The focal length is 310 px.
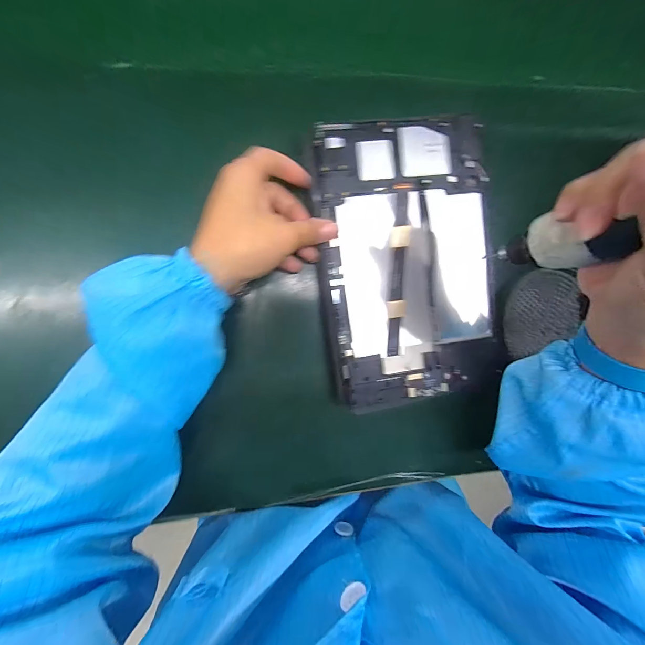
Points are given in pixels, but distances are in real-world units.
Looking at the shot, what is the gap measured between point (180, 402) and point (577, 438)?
0.268 m

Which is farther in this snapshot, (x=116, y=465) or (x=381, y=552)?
(x=381, y=552)

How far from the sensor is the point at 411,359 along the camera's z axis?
27.9 cm

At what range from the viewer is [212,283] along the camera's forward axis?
19.7 centimetres

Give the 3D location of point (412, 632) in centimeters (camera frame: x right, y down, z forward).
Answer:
(5.3, 18.3, 18.3)

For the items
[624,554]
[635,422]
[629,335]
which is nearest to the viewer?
[629,335]

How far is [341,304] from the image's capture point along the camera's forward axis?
0.878ft

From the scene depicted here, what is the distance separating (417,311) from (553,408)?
0.392 feet

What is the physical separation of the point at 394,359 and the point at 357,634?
18.2 centimetres

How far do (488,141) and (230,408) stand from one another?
1.365 ft

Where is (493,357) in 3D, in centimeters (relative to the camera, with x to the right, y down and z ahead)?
(16.5, 3.4, 29.9)

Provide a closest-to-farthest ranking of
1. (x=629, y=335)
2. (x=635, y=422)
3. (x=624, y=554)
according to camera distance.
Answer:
1. (x=629, y=335)
2. (x=635, y=422)
3. (x=624, y=554)

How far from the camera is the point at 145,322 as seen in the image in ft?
0.592

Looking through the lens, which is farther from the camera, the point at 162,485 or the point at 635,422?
the point at 162,485

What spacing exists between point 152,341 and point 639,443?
29.8 centimetres

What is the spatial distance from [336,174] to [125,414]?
23.5cm

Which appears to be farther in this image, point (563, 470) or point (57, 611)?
point (563, 470)

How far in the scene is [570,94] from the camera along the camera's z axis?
12.33 inches

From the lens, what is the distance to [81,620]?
0.546ft

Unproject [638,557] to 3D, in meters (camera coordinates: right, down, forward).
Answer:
(0.210, 0.156, 0.206)

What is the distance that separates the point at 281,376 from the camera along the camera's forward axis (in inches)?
11.88

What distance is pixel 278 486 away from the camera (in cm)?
30.4

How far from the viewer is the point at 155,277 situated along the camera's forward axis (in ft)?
0.646
